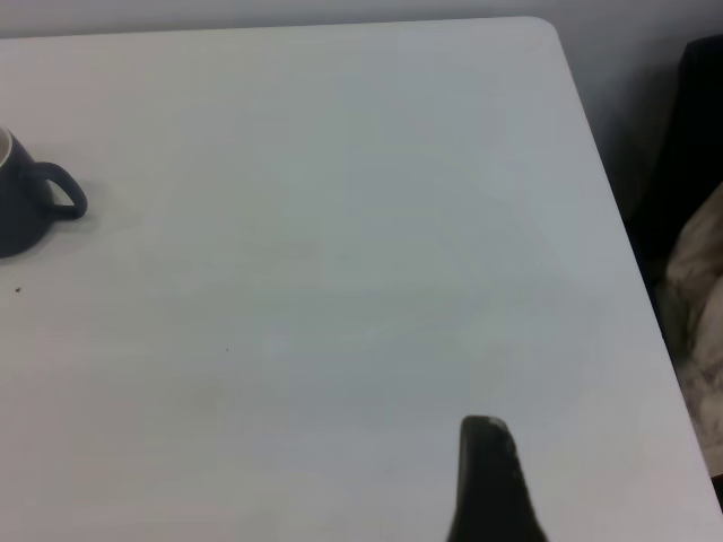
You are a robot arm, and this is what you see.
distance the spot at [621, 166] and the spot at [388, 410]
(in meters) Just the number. 0.715
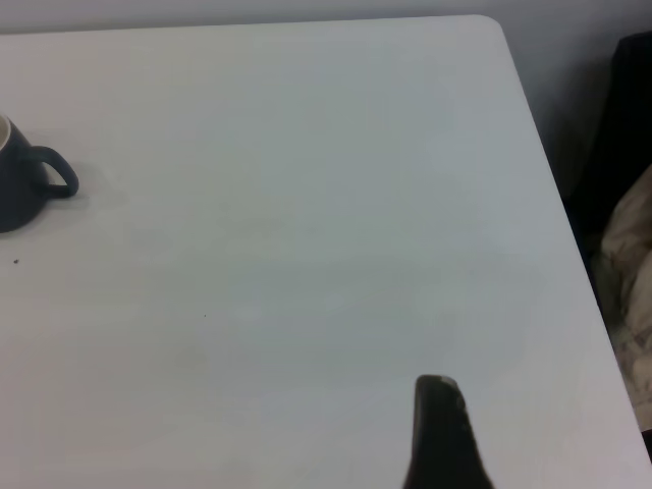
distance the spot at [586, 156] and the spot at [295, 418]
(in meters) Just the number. 0.799
